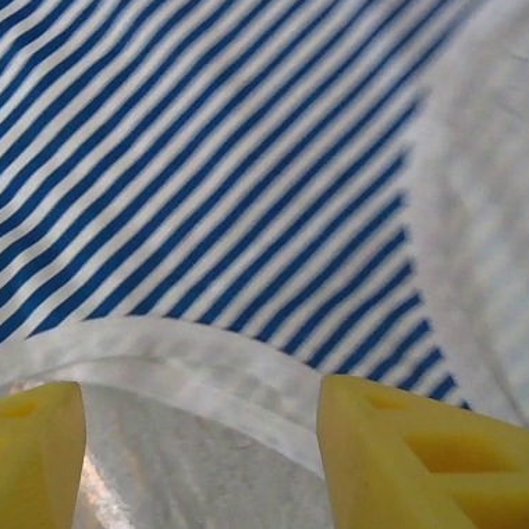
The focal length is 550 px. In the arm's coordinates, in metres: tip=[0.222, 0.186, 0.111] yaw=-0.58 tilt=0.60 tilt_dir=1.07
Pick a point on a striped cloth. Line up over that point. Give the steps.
Striped cloth: pixel (102, 92)
Spot straight below the gripper: (215, 342)
Gap right in the picture ≈ -0.040 m
Gap up in the picture ≈ 0.091 m
Picture right, in the arm's axes = (cos(yaw), sin(yaw)) = (cos(-0.58), sin(-0.58)) = (0.836, -0.548)
Picture up, in the arm's axes = (-sin(yaw), cos(yaw)) = (0.548, 0.836)
Move = gap right × picture right + gap up × picture up = -0.040 × (0.836, -0.548) + 0.091 × (0.548, 0.836) = (0.016, 0.098) m
Target = tip + move = (0.222, 0.186) + (0.016, 0.098) = (0.238, 0.284) m
Distance to move = √(0.016² + 0.098²) = 0.099 m
Already lined up (within 0.02 m)? 0.099 ≥ 0.02, so no
